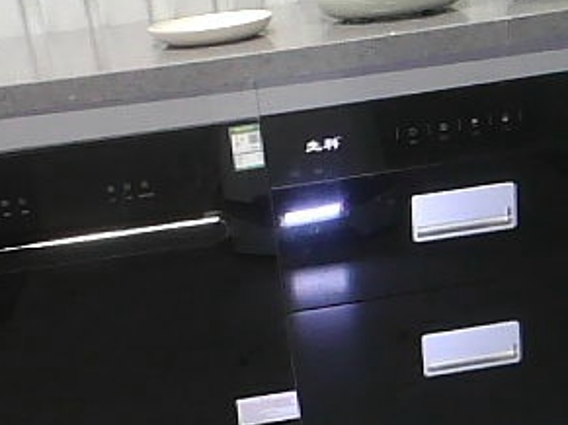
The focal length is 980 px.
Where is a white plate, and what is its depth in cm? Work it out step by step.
Location: (237, 24)
Endpoints: (155, 36), (267, 20)
Apparent span = √((267 - 155)² + (36 - 20)²) = 113 px
Real span ≈ 16.9 cm
Distance = focal length × real span / apparent span = 980 × 16.9 / 113 = 146.6 cm
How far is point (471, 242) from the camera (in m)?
1.512
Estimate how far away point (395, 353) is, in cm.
157.3
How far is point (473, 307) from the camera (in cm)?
155.8
